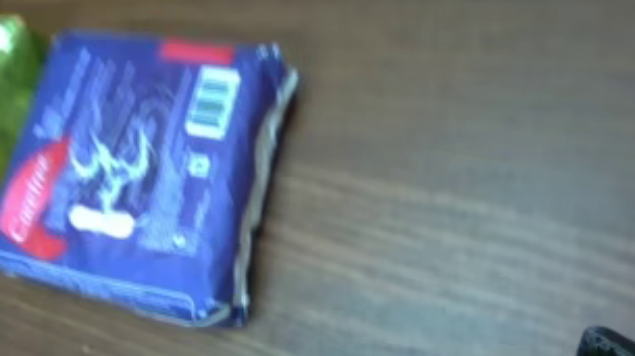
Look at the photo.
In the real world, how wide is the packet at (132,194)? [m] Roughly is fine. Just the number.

0.12

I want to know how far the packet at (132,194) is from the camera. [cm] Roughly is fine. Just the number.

30

